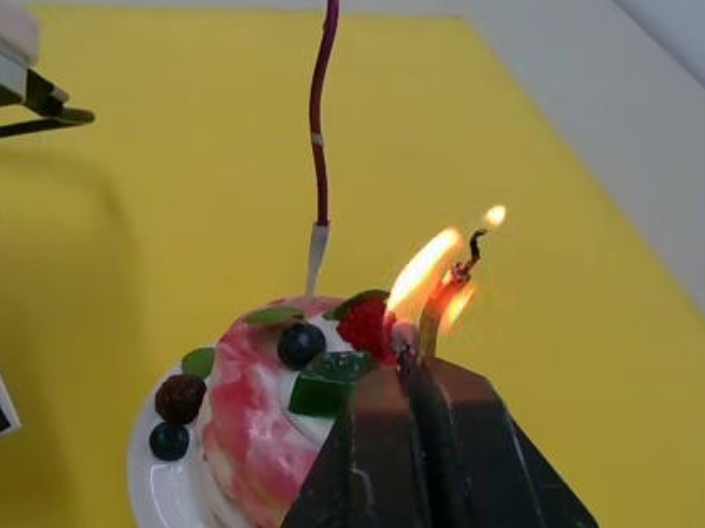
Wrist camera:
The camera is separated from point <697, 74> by 67 centimetres.
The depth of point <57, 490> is 23 centimetres.
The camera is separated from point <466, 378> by 9 centimetres.
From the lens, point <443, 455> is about 7 centimetres away.
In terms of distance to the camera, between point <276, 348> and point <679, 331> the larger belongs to point <679, 331>.
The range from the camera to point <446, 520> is 7 centimetres.
